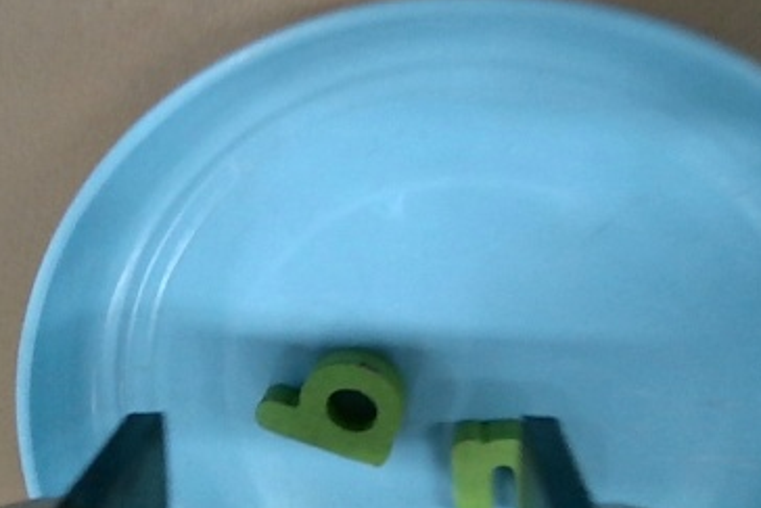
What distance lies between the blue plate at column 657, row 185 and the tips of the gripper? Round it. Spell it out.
Nine centimetres
